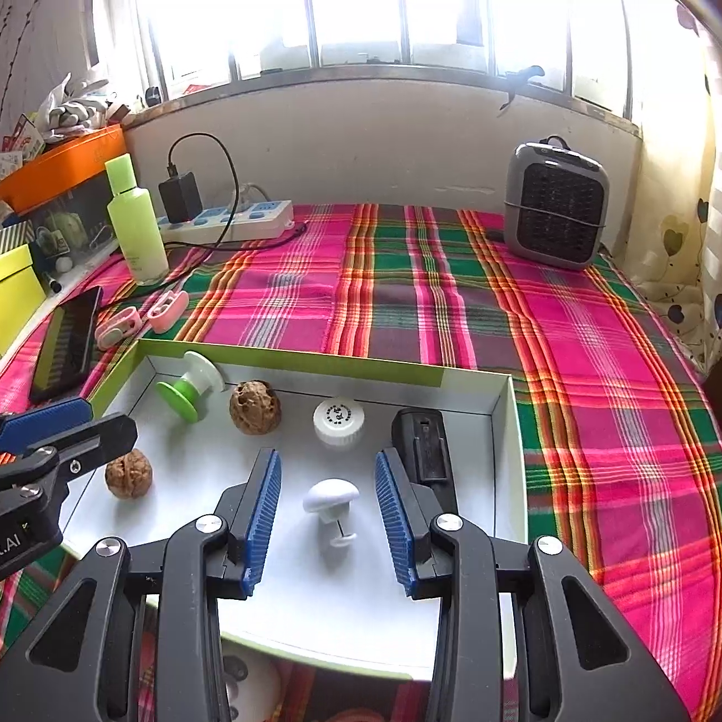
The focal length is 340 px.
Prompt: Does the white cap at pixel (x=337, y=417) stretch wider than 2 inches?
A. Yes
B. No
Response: B

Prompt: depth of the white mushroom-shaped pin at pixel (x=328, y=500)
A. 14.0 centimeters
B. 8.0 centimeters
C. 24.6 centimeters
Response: A

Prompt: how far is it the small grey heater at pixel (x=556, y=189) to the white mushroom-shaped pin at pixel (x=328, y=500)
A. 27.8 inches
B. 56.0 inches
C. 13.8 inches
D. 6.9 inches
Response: C

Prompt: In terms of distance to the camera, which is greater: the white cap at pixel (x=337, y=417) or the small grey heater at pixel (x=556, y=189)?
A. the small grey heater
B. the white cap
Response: A

